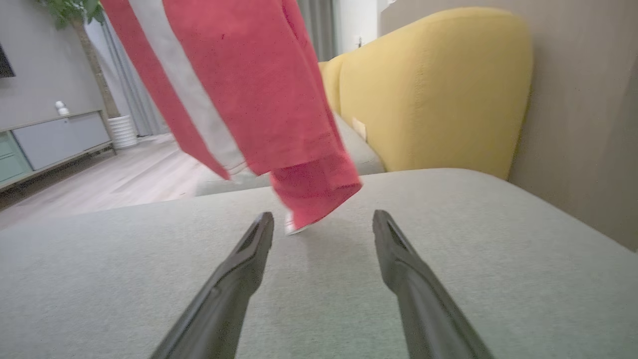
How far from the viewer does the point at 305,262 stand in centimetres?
27.0

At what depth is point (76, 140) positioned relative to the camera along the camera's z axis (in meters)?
2.19

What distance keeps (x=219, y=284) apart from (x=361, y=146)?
77.0 centimetres

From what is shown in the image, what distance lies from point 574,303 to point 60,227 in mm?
717

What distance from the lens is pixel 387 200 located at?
0.38 metres

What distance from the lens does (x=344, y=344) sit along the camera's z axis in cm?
19.3

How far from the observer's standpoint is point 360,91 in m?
1.01

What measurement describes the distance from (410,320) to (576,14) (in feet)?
2.38

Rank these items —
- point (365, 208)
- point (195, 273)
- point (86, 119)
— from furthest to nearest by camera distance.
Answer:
point (86, 119), point (365, 208), point (195, 273)

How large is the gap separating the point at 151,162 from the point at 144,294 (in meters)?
2.47

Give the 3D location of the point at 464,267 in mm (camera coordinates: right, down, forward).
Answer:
(149, 70, 249)

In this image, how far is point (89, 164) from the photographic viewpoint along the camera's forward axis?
2464 mm

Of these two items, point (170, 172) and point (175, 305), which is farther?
point (170, 172)

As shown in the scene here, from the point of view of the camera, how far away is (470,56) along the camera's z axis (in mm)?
517

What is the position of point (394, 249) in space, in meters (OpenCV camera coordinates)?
(0.025, 0.017, 0.084)

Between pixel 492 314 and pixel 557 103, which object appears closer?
pixel 492 314

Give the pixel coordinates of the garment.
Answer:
[248, 89]

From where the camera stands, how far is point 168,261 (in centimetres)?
29.2
